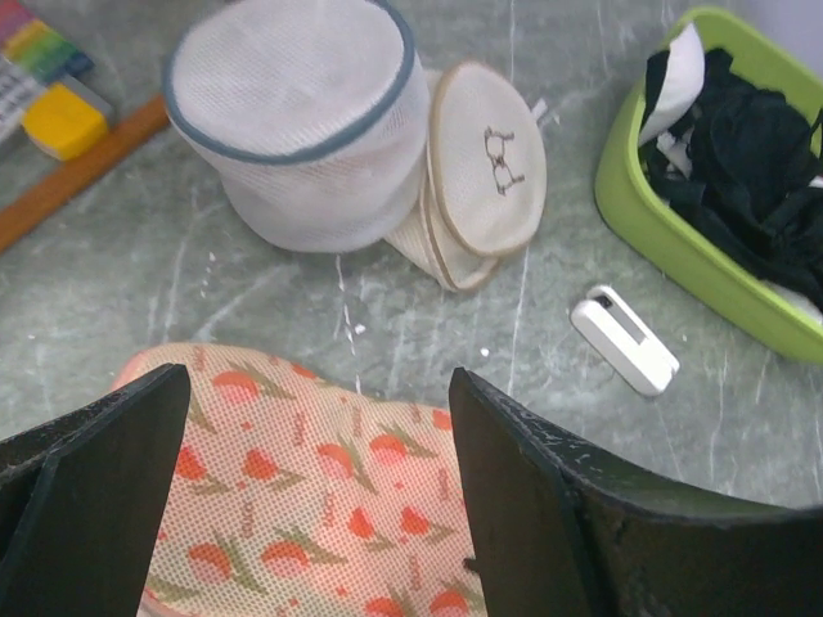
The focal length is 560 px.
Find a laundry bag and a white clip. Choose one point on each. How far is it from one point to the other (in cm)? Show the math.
Laundry bag: at (296, 90), depth ≈ 35.9 cm
White clip: at (606, 320), depth ≈ 48.0 cm
Offset in the image plane ≈ 30.0 cm
Depth offset = 48.0 - 35.9 = 12.1 cm
Distance = √(offset in the image plane² + depth offset²) = √(30.0² + 12.1²) = 32.3 cm
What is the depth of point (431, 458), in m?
0.405
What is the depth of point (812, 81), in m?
0.570
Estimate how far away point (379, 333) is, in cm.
45.1
